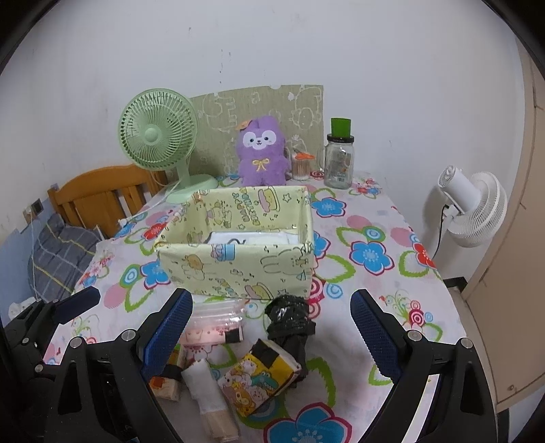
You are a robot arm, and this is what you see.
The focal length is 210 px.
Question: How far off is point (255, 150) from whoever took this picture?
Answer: about 0.520 metres

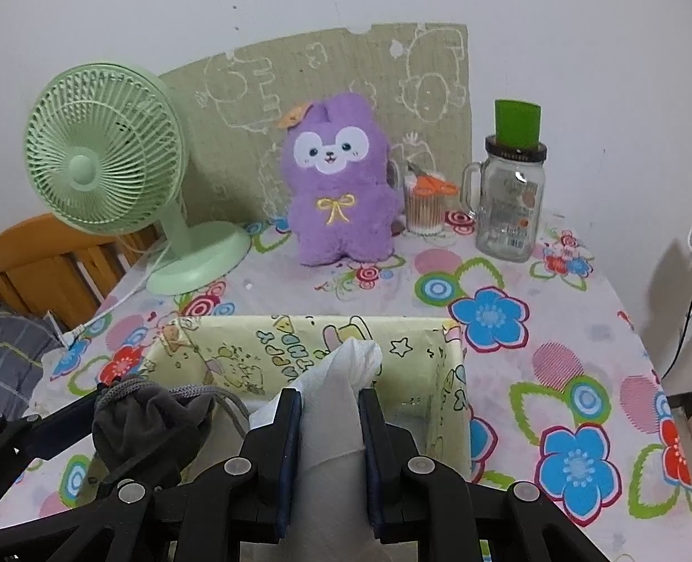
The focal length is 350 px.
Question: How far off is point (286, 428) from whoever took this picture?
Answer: about 0.089 metres

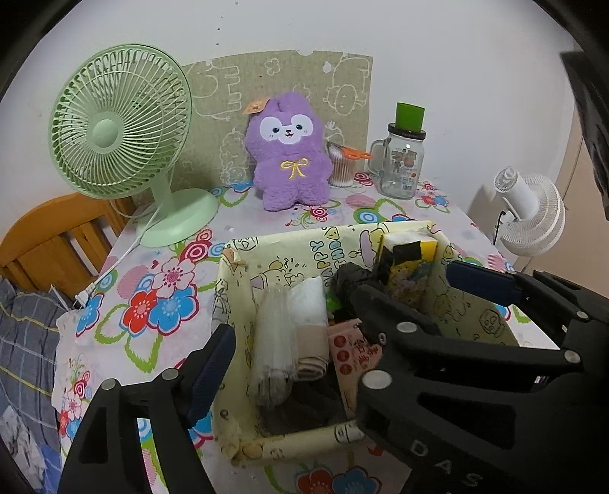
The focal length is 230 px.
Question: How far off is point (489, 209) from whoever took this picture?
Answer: about 0.681 metres

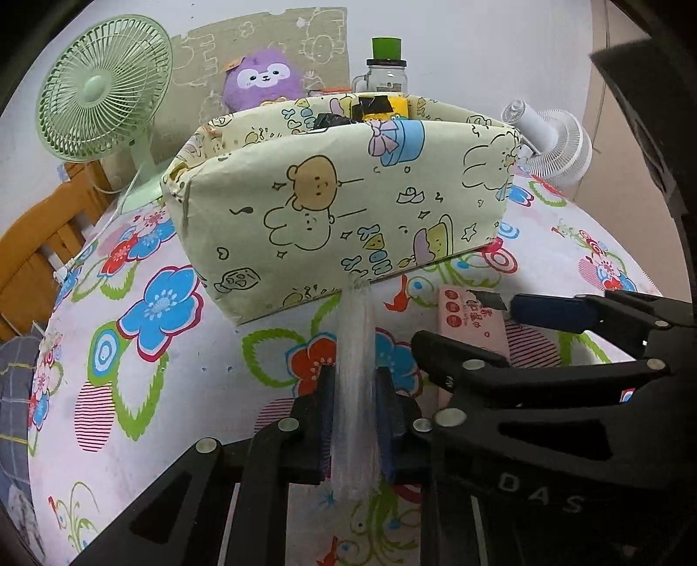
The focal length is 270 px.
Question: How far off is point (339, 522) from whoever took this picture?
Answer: about 0.088 metres

